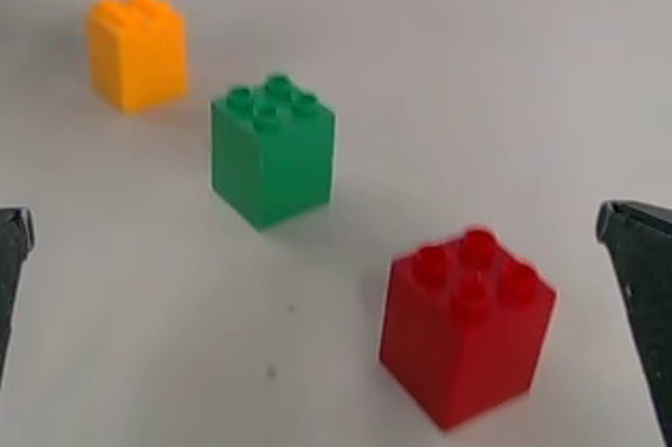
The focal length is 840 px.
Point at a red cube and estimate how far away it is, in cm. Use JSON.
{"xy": [471, 307], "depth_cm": 21.5}
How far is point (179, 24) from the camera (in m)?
0.368
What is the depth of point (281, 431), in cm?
23.0
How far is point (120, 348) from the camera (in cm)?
25.4
